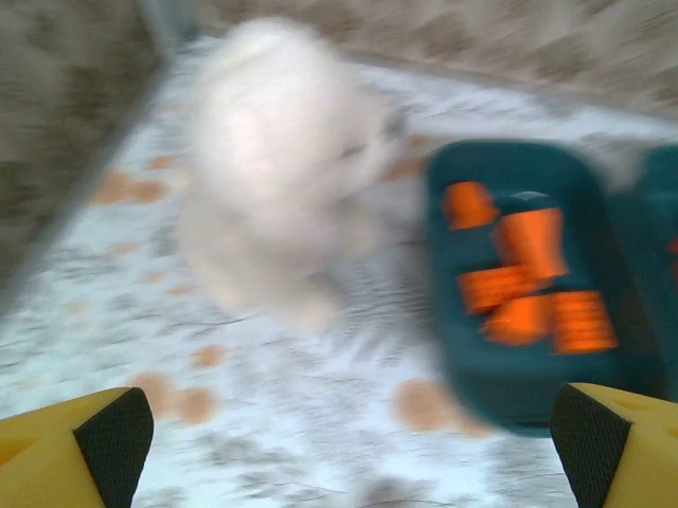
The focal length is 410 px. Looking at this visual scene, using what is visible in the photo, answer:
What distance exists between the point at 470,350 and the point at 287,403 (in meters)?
0.155

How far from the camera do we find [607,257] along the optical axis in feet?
1.129

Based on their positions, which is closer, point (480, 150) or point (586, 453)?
point (586, 453)

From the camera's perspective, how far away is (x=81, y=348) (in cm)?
34.1

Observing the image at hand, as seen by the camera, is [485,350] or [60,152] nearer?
[485,350]

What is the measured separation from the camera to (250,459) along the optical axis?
0.994 feet

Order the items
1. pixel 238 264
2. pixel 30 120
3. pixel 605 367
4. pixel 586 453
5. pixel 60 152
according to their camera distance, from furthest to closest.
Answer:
pixel 60 152 > pixel 30 120 > pixel 605 367 > pixel 238 264 > pixel 586 453

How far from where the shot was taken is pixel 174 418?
1.037 ft

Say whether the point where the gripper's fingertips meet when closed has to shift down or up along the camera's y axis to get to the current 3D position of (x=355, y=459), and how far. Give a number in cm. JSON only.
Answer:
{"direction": "down", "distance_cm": 11.8}

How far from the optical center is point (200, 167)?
0.727ft

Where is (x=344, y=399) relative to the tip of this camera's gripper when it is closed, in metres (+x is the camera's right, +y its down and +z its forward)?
(0.000, 0.080, 0.231)

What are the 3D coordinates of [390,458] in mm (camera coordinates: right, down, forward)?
(35, 152, 305)

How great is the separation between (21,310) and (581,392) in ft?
1.403

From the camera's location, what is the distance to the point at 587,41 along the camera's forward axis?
46.2 cm

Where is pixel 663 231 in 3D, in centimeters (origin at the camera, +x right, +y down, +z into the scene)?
(31.4, -2.3, 39.8)

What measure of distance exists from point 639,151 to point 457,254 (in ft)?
0.853

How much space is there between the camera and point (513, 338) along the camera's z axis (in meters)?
0.331

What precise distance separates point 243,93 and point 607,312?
1.081 ft

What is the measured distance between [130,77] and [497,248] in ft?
1.604

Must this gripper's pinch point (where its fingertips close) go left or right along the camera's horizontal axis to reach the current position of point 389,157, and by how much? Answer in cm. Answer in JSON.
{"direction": "right", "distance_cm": 2.7}

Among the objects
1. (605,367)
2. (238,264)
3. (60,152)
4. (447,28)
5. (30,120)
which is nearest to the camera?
(238,264)

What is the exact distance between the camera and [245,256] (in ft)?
0.884

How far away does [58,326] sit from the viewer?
1.147 ft

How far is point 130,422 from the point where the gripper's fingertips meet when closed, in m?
0.047

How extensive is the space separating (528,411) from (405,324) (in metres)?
0.116

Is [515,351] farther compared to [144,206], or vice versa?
[144,206]

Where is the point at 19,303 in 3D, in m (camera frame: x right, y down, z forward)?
(-0.284, 0.043, 0.359)
